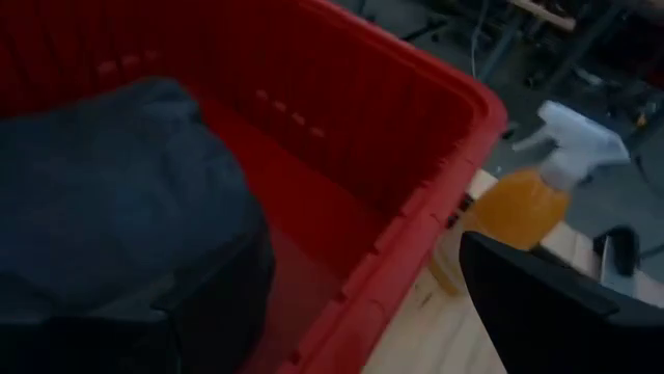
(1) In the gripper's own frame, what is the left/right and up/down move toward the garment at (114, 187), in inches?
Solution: Left 7.5 inches / down 1.4 inches.
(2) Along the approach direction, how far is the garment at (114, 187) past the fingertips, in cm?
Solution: 16.1 centimeters.
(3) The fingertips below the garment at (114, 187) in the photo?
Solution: Yes.
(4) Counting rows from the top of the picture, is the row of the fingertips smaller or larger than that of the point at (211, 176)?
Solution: Larger.
